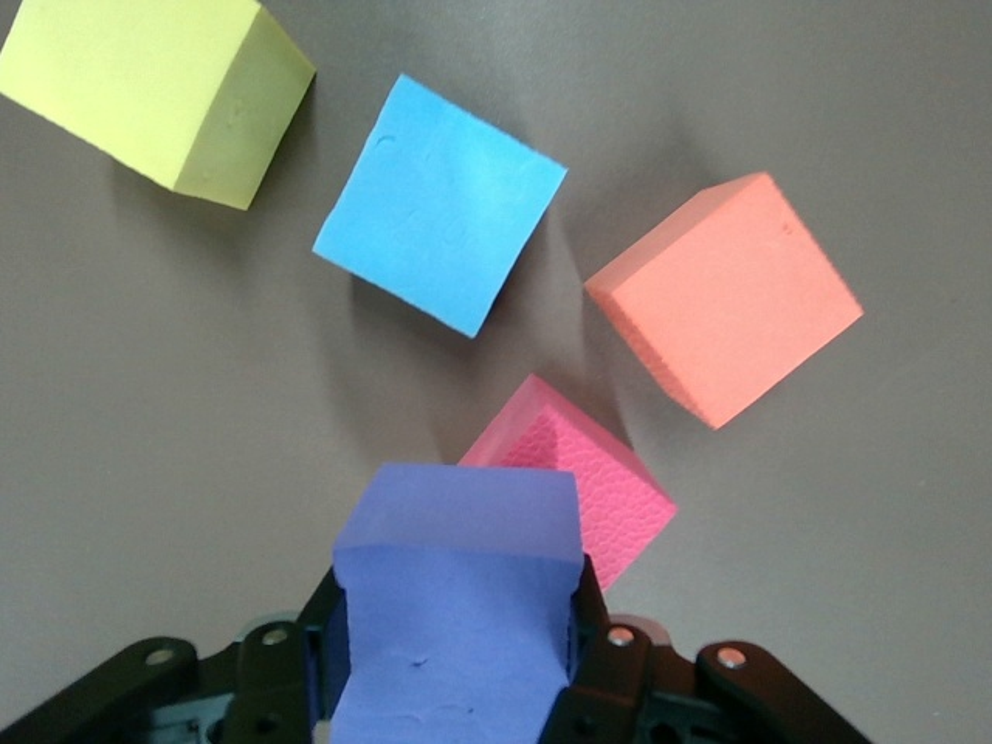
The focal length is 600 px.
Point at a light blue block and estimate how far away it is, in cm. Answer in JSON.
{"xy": [442, 202], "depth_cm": 18.8}
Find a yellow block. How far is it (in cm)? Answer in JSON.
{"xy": [188, 89], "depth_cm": 17.9}
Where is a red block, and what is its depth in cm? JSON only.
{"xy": [729, 295], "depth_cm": 19.5}
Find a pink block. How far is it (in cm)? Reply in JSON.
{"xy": [538, 430], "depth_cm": 20.0}
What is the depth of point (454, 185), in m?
0.187
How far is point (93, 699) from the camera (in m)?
0.095
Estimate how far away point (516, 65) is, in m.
0.237
